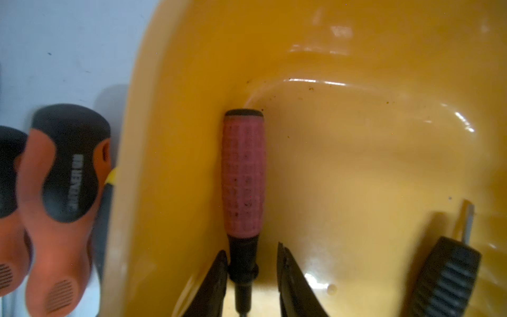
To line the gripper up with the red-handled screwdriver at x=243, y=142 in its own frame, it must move 5.9cm up.
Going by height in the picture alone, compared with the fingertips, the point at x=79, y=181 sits higher.
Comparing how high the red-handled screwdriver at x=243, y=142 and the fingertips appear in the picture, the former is higher.
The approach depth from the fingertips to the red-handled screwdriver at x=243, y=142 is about 0.7cm.
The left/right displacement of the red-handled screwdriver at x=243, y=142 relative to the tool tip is 0.4cm left.
